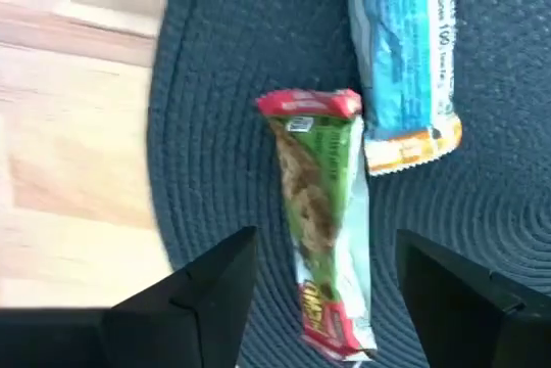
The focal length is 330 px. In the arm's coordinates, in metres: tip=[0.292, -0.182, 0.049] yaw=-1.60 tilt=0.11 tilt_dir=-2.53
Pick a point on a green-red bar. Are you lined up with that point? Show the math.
Green-red bar: at (319, 214)
Where the gripper would land: (323, 211)
Offset right in the image: about -0.001 m
Offset up in the image: about -0.003 m
Image right, in the arm's axes = (cos(yaw), sin(yaw)) = (cos(-1.60), sin(-1.60)) = (-0.029, -1.000)
Image up, in the arm's axes = (-sin(yaw), cos(yaw)) = (1.000, -0.029)
Move = offset right * image right + offset up * image up = -0.001 * (-0.029, -1.000) + (-0.003) * (1.000, -0.029) = (-0.003, 0.001) m
New position = tip + move = (0.292, -0.182) + (-0.003, 0.001) = (0.289, -0.181) m
Length of the move = sqrt((-0.003)^2 + 0.001^2) = 0.003 m
Lined up (within 0.02 m)? 0.003 < 0.02, so yes
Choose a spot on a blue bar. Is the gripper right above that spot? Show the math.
Blue bar: at (406, 71)
Where the gripper would land: (323, 211)
Offset right in the image: about 0.031 m
Offset up in the image: about 0.051 m
Image right, in the arm's axes = (cos(yaw), sin(yaw)) = (cos(-1.60), sin(-1.60)) = (-0.029, -1.000)
Image up, in the arm's axes = (-sin(yaw), cos(yaw)) = (1.000, -0.029)
Move = offset right * image right + offset up * image up = 0.031 * (-0.029, -1.000) + 0.051 * (1.000, -0.029) = (0.050, -0.032) m
New position = tip + move = (0.292, -0.182) + (0.050, -0.032) = (0.342, -0.214) m
Length of the move = sqrt(0.050^2 + (-0.032)^2) = 0.059 m
Lined up (within 0.02 m)? 0.059 >= 0.02, so no
